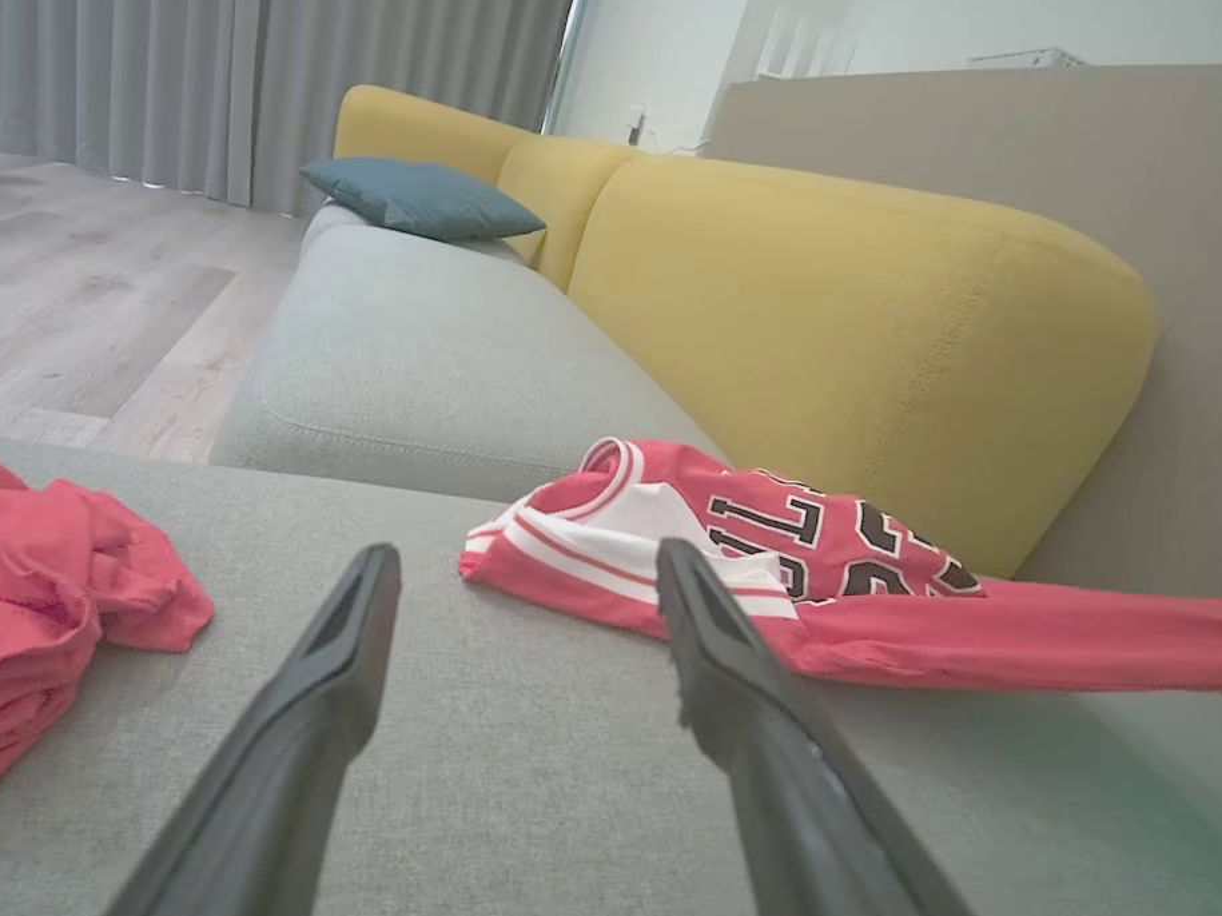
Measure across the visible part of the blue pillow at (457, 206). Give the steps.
Real size ≈ 65.3 cm
Endpoints: (301, 169), (543, 227)
Apparent size = √((543 - 301)² + (227 - 169)²) = 249 px
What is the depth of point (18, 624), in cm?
18.1
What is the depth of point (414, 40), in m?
3.062
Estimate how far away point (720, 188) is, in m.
1.030
